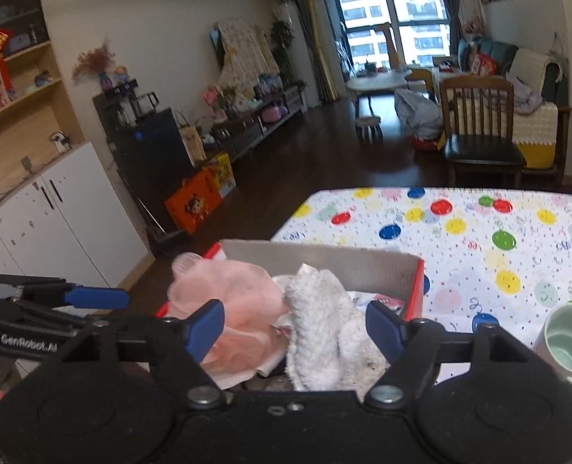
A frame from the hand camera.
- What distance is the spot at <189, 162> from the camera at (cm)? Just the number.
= 229.6
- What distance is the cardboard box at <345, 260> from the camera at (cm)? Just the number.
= 35.4
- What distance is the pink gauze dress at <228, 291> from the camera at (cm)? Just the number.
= 27.3
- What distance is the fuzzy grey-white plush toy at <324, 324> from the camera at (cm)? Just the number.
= 22.8
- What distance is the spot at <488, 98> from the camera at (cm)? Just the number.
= 131.7
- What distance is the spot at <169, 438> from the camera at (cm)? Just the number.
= 4.3
